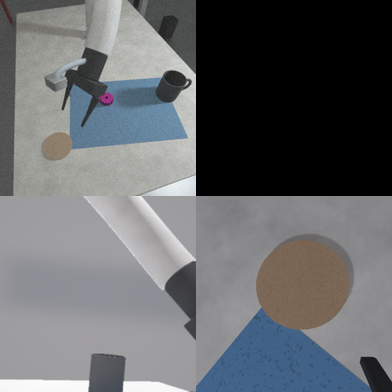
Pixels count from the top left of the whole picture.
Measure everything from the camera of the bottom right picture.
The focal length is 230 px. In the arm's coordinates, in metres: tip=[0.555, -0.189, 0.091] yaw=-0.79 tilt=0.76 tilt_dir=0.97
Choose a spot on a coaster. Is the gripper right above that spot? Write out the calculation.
Coaster: at (302, 285)
Spot straight below the gripper: (296, 355)
Gap right in the picture ≈ 0.007 m
Gap up in the picture ≈ 0.065 m
Picture right, in the arm's axes = (cos(yaw), sin(yaw)) = (cos(-0.79), sin(-0.79)) = (0.704, -0.710)
Picture up, in the arm's axes = (-sin(yaw), cos(yaw)) = (0.710, 0.704)
Move = gap right · picture right + gap up · picture up = 0.007 · (0.704, -0.710) + 0.065 · (0.710, 0.704) = (0.051, 0.041) m
New position = tip + move = (0.555, -0.189) + (0.051, 0.041) = (0.606, -0.148) m
Length of the move = √(0.051² + 0.041²) = 0.065 m
Lined up (within 0.02 m)? 0.065 ≥ 0.02, so no
